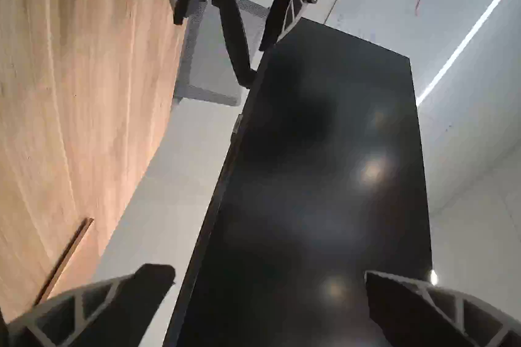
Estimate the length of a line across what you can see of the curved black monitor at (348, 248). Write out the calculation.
Actual size ≈ 35.0 cm
Opposite edges: (209, 206), (429, 273)
Size in pixels = √((429 − 209)² + (273 − 206)²) = 230 px
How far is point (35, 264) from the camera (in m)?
0.391
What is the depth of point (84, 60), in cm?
34.1
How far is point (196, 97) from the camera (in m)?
1.288
